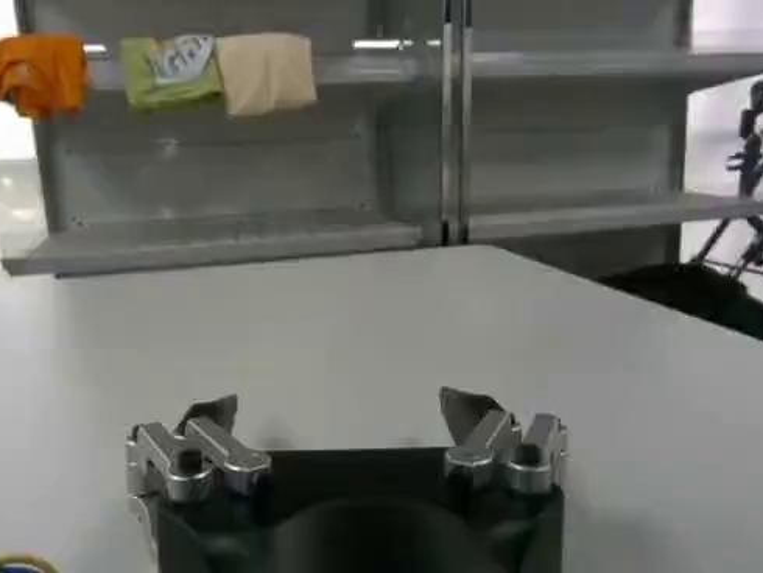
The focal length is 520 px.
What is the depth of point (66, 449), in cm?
23.7
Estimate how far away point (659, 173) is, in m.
1.647
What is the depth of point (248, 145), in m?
1.438
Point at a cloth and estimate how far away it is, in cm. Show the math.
Pixel: (35, 64)
Endpoints: (34, 35), (34, 117)
Apparent size = 117 − 35 = 82 px
Real size ≈ 15.3 cm
Distance from the camera = focal length × real size / apparent size = 520 × 15.3 / 82 = 97.0 cm
